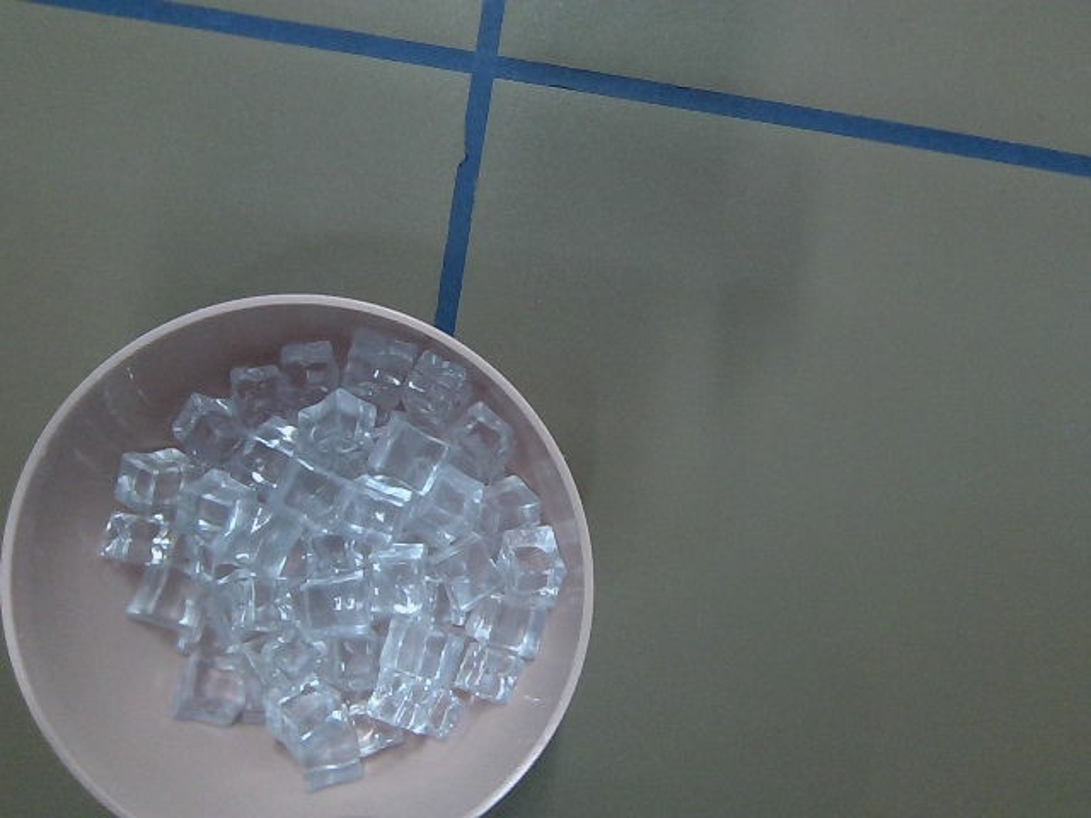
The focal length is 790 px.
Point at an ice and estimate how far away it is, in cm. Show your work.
Location: (406, 452)
Edge pixels: (379, 439), (437, 468)
Size in the image = √((437 − 379)² + (468 − 439)²) = 65 px
True size ≈ 2.5 cm
Distance = focal length × true size / size in the image = 790 × 2.5 / 65 = 30.4 cm
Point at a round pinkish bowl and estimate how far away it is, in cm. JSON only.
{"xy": [96, 673], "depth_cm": 30.0}
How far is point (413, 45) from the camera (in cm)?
36.2
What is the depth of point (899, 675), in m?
0.380
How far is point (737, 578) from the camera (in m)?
0.376
